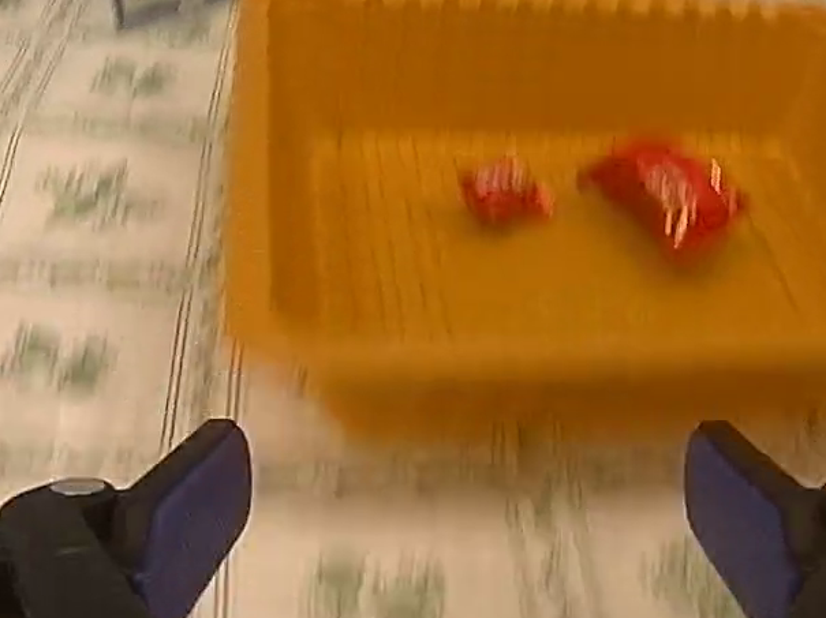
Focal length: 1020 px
Question: Does the shiny red snack packet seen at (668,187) come in narrower than 20 mm? (yes/no)
Answer: no

Question: Holding the camera still, in which sideways direction must the shiny red snack packet be moved to be centred in the image?
Answer: left

